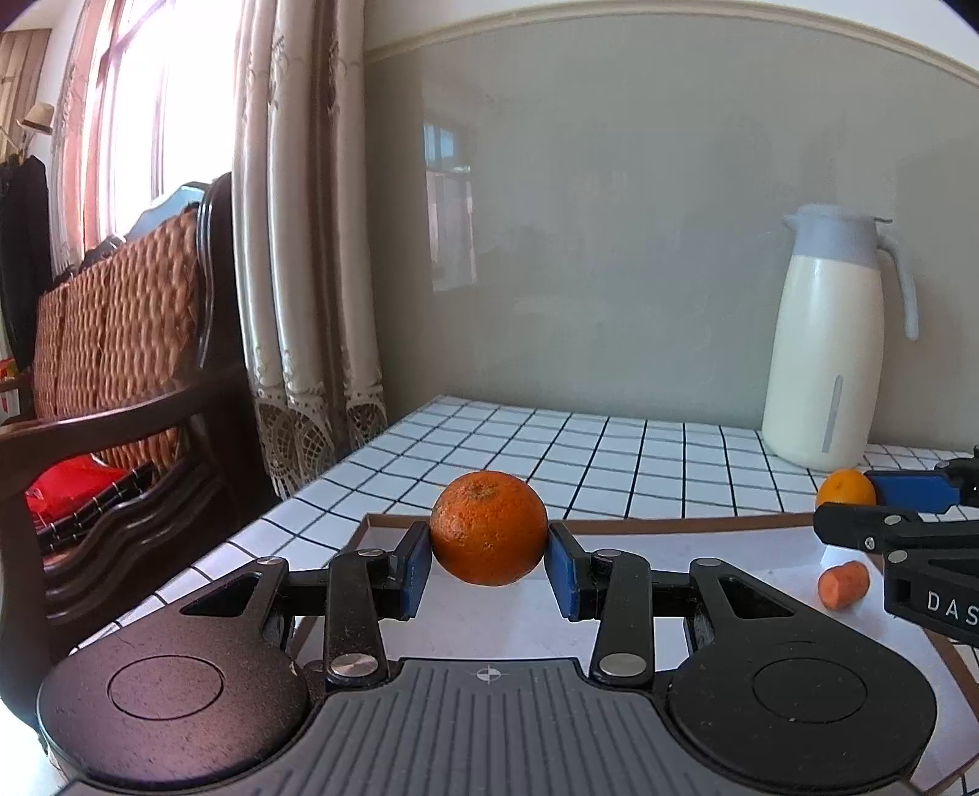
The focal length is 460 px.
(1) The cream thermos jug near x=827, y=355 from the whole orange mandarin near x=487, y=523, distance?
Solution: 411 mm
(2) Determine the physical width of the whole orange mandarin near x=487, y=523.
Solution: 37 mm
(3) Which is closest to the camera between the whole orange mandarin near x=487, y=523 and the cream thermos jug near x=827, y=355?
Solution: the whole orange mandarin
